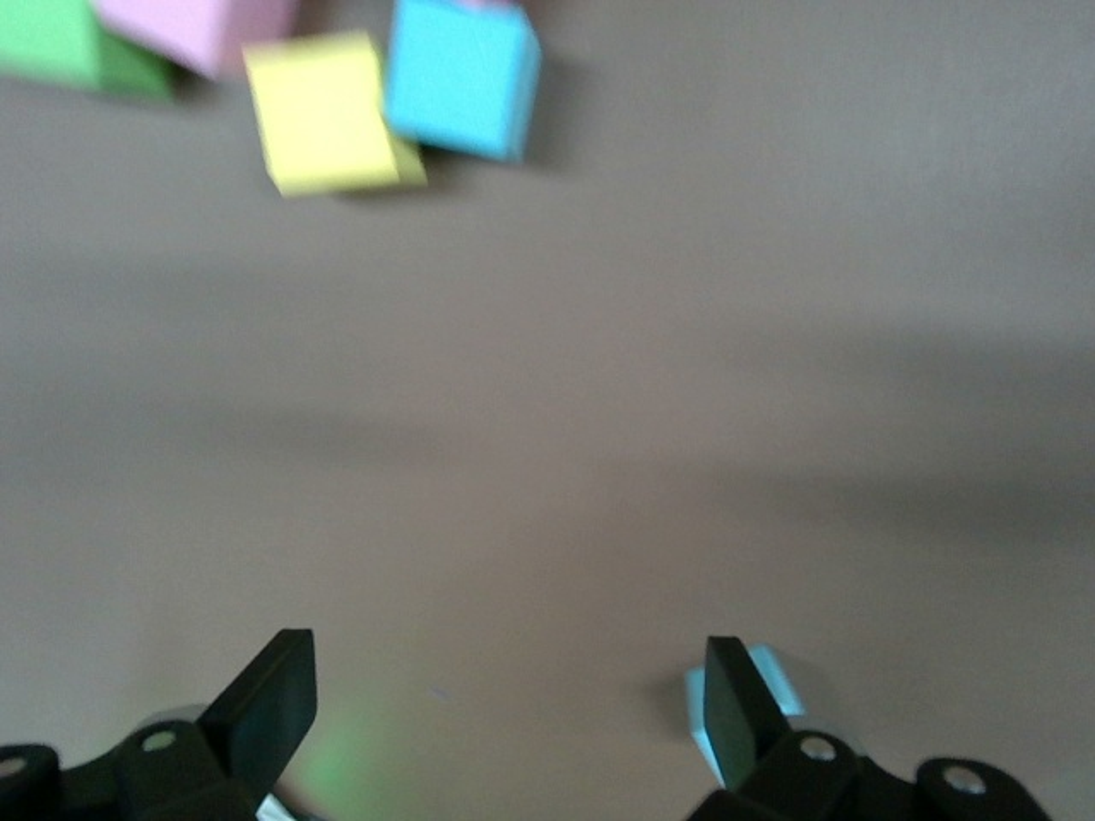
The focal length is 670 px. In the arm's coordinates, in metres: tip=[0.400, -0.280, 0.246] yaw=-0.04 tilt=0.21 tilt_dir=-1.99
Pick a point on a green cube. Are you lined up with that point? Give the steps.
Green cube: at (55, 41)
Spot straight below the gripper: (569, 400)
Offset right in the image ≈ -0.238 m
Offset up in the image ≈ 0.194 m
Image right, in the arm's axes = (cos(yaw), sin(yaw)) = (cos(-0.04), sin(-0.04)) = (0.999, -0.040)
Image up, in the arm's axes = (-sin(yaw), cos(yaw)) = (0.040, 0.999)
Move = offset right * image right + offset up * image up = -0.238 * (0.999, -0.040) + 0.194 * (0.040, 0.999) = (-0.230, 0.203) m
Goal = tip + move = (0.400, -0.280) + (-0.230, 0.203) = (0.170, -0.077) m
Distance to move = sqrt((-0.230)^2 + 0.203^2) = 0.307 m
Lined up (within 0.02 m)? 0.307 >= 0.02, so no
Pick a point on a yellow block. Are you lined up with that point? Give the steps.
Yellow block: at (317, 86)
Spot straight below the gripper: (569, 400)
Offset right in the image ≈ -0.113 m
Offset up in the image ≈ 0.171 m
Image right, in the arm's axes = (cos(yaw), sin(yaw)) = (cos(-0.04), sin(-0.04)) = (0.999, -0.040)
Image up, in the arm's axes = (-sin(yaw), cos(yaw)) = (0.040, 0.999)
Move = offset right * image right + offset up * image up = -0.113 * (0.999, -0.040) + 0.171 * (0.040, 0.999) = (-0.106, 0.175) m
Goal = tip + move = (0.400, -0.280) + (-0.106, 0.175) = (0.294, -0.105) m
Distance to move = sqrt((-0.106)^2 + 0.175^2) = 0.205 m
Lined up (within 0.02 m)? 0.205 >= 0.02, so no
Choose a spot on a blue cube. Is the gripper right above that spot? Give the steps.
Blue cube: at (462, 59)
Spot straight below the gripper: (569, 400)
Offset right in the image ≈ -0.042 m
Offset up in the image ≈ 0.179 m
Image right, in the arm's axes = (cos(yaw), sin(yaw)) = (cos(-0.04), sin(-0.04)) = (0.999, -0.040)
Image up, in the arm's axes = (-sin(yaw), cos(yaw)) = (0.040, 0.999)
Move = offset right * image right + offset up * image up = -0.042 * (0.999, -0.040) + 0.179 * (0.040, 0.999) = (-0.035, 0.181) m
Goal = tip + move = (0.400, -0.280) + (-0.035, 0.181) = (0.365, -0.099) m
Distance to move = sqrt((-0.035)^2 + 0.181^2) = 0.184 m
Lined up (within 0.02 m)? 0.184 >= 0.02, so no
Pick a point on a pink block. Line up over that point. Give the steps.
Pink block: at (202, 35)
Spot straight below the gripper: (569, 400)
Offset right in the image ≈ -0.164 m
Offset up in the image ≈ 0.195 m
Image right, in the arm's axes = (cos(yaw), sin(yaw)) = (cos(-0.04), sin(-0.04)) = (0.999, -0.040)
Image up, in the arm's axes = (-sin(yaw), cos(yaw)) = (0.040, 0.999)
Move = offset right * image right + offset up * image up = -0.164 * (0.999, -0.040) + 0.195 * (0.040, 0.999) = (-0.156, 0.201) m
Goal = tip + move = (0.400, -0.280) + (-0.156, 0.201) = (0.244, -0.079) m
Distance to move = sqrt((-0.156)^2 + 0.201^2) = 0.254 m
Lined up before the move (within 0.02 m)? 0.254 >= 0.02, so no
